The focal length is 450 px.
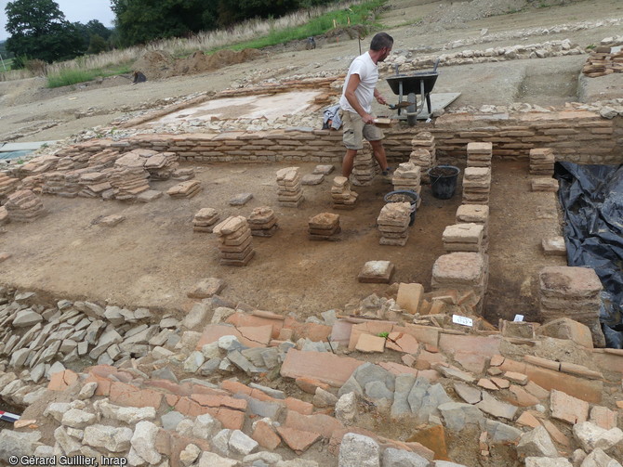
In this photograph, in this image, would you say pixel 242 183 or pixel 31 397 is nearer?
pixel 31 397

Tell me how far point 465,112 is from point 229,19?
111ft

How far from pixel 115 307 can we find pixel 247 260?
4.80 feet

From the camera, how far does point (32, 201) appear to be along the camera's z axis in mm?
7125

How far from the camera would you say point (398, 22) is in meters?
21.9

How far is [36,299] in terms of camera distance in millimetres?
5180

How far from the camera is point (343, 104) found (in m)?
5.80

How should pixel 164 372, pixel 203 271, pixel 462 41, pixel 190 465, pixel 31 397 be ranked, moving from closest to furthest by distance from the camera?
pixel 190 465
pixel 164 372
pixel 31 397
pixel 203 271
pixel 462 41

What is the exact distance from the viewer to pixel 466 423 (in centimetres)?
226

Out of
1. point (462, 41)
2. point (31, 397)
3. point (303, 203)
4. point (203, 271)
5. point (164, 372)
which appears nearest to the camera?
point (164, 372)

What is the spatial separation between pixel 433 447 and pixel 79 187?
758cm

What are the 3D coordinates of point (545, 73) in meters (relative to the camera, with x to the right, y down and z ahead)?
(4.37, -2.99, 8.33)

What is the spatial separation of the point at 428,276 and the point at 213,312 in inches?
81.9

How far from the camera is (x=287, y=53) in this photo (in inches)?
806

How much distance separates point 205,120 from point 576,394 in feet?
28.5

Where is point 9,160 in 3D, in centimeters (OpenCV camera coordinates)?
(-657, -160, 970)

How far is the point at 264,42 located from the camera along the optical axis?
23.6 meters

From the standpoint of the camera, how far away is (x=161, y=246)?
226 inches

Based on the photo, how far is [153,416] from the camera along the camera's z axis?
2443mm

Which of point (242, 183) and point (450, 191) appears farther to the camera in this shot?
point (242, 183)

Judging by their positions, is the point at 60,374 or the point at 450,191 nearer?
the point at 60,374

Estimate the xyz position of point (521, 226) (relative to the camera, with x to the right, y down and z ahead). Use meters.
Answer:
(2.31, -0.08, 4.90)

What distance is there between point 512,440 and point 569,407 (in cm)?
42
